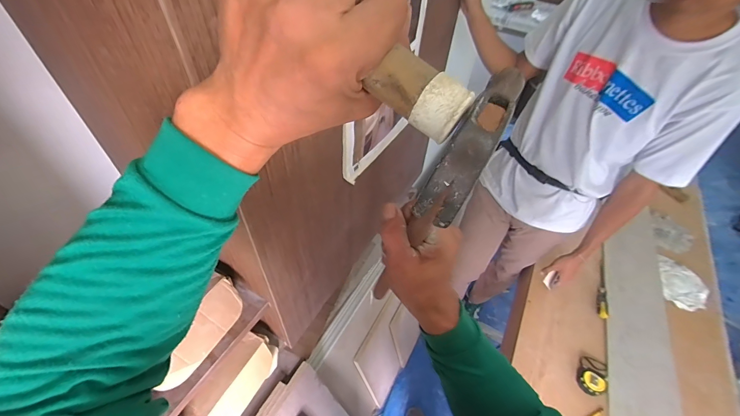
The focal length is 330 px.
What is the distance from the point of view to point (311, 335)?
0.957 m

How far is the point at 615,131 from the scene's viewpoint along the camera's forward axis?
2.677 ft

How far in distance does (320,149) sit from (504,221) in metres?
0.804

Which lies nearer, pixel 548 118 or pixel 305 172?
pixel 305 172

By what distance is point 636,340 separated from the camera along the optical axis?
42.05 inches

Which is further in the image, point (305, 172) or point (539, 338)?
point (539, 338)

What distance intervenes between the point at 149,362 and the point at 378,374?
124.6 cm

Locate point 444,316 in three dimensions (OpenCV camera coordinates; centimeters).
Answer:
(8.1, 11.9, 36.5)

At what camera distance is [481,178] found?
1.147m

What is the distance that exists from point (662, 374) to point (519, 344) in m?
0.423

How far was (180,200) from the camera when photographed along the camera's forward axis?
0.204 metres

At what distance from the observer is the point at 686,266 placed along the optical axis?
4.286ft

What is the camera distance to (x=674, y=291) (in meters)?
1.209

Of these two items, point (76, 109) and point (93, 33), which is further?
point (76, 109)

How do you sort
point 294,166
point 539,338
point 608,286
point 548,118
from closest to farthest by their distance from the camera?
point 294,166 < point 548,118 < point 539,338 < point 608,286

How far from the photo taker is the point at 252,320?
26.07 inches

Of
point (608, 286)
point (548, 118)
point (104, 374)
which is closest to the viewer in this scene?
point (104, 374)

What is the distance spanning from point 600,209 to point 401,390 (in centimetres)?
108.7

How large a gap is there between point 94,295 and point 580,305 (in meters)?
1.296

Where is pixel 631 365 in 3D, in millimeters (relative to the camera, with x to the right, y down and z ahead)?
(793, 481, 1013)

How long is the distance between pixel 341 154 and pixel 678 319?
130.7 centimetres

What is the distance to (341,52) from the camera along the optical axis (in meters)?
0.163

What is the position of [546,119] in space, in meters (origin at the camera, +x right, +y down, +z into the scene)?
(0.486, -0.245, 0.920)
